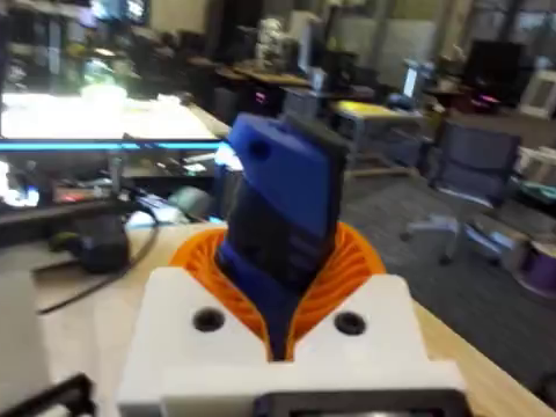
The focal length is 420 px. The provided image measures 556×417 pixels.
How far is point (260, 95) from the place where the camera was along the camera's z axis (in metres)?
4.982

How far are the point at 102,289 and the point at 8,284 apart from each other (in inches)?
19.03

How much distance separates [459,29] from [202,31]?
323.4 cm

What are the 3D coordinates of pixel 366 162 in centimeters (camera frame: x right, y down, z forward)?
(101.0, -52.5, 486.8)

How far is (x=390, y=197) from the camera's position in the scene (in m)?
3.991

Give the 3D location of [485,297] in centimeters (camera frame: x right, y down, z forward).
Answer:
(125.2, 53.5, 259.9)

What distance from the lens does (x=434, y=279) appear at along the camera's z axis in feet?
8.880

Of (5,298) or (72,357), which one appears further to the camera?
(72,357)

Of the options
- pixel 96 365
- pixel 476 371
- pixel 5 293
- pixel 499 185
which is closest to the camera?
pixel 5 293

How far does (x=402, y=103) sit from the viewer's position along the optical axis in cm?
488.4

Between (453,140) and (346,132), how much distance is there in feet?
6.786

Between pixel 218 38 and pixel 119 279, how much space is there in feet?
17.461

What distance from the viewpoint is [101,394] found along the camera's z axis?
0.531 m

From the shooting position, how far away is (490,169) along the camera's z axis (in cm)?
260.1

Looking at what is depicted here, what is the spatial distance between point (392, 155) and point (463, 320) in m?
2.939

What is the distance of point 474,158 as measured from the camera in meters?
2.663

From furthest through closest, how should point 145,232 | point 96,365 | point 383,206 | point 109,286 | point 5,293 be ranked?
point 383,206, point 145,232, point 109,286, point 96,365, point 5,293

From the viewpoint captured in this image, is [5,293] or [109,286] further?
[109,286]

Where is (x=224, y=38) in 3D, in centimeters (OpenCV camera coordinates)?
(-70.9, -223.3, 551.6)

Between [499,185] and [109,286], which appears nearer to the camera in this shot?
[109,286]

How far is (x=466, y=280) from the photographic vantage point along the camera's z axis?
2.745 meters

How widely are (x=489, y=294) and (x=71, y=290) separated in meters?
2.556

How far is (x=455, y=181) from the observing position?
2794 mm
